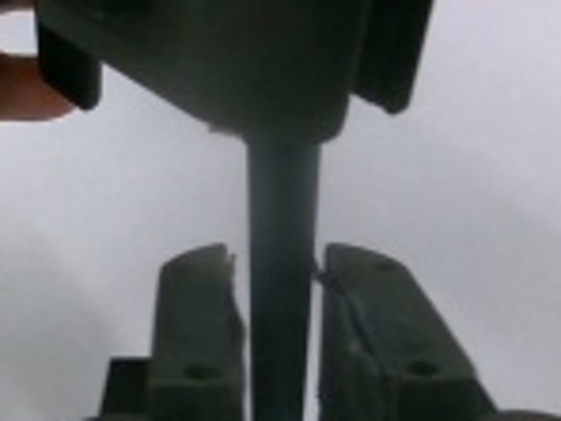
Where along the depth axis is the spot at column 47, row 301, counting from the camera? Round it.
0.26m
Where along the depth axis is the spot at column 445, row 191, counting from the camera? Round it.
0.27m
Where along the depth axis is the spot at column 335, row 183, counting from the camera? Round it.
0.29m
